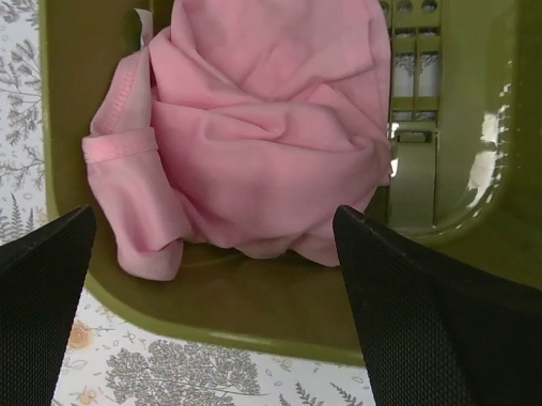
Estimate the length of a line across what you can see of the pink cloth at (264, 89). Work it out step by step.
Physical size ≈ 18.3 cm
Endpoints: (110, 89), (388, 89)
Size in pixels = 388 - 110 = 278 px
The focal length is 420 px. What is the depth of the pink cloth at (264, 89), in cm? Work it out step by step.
Distance from the camera = focal length * physical size / size in pixels = 420 * 18.3 / 278 = 27.6 cm
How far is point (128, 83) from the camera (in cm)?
25.0
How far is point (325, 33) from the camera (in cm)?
29.8
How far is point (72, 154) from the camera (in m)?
0.221
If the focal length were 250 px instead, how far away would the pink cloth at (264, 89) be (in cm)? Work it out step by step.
Distance from the camera = focal length * physical size / size in pixels = 250 * 18.3 / 278 = 16.5 cm
